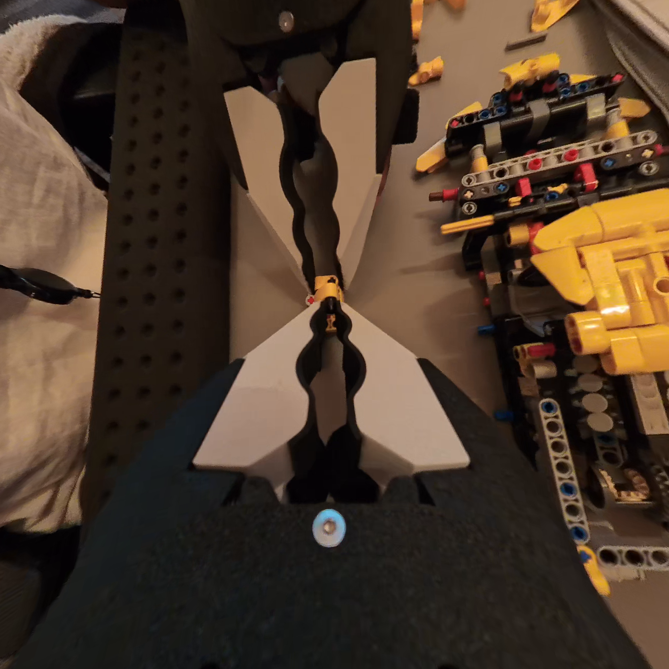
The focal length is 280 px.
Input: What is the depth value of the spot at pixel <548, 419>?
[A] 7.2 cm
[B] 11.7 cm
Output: [B]
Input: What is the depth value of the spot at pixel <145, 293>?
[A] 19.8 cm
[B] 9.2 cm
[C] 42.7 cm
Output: [A]
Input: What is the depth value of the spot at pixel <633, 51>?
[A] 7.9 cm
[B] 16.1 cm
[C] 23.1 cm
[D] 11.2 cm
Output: [B]
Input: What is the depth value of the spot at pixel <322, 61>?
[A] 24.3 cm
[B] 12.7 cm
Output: [B]
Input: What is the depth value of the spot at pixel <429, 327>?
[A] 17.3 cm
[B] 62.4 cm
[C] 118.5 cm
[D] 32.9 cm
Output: [A]
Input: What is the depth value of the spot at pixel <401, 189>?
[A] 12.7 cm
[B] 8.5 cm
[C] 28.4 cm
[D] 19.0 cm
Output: [D]
